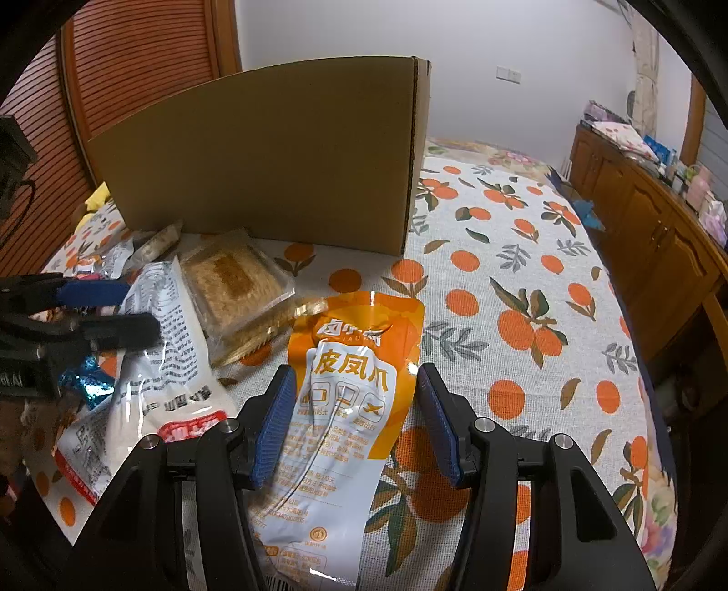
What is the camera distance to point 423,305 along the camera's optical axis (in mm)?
142

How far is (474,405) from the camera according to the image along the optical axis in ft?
0.375

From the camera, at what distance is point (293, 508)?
8.0 centimetres

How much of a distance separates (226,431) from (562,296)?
0.201m

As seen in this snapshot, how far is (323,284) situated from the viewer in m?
0.167

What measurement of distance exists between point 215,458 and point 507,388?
126 mm

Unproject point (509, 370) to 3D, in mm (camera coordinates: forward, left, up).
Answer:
(124, -77, -35)

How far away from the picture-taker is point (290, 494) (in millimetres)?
83

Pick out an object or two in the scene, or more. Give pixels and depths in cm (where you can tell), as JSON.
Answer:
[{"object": "orange-and-white pouch", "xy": [351, 387], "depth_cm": 10.4}, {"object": "wooden cabinet", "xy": [646, 218]}, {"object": "box", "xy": [273, 159], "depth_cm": 14.3}]

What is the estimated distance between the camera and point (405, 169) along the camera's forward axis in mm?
132

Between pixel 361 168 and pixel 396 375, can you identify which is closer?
pixel 396 375

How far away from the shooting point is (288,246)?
19.3 cm

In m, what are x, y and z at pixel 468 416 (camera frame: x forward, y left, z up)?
(0.082, -0.037, -0.038)

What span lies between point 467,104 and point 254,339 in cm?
209.4

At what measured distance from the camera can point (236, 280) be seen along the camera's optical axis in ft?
0.470

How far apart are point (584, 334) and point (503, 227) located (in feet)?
0.366

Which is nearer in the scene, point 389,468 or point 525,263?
point 389,468

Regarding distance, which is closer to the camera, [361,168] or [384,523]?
[384,523]
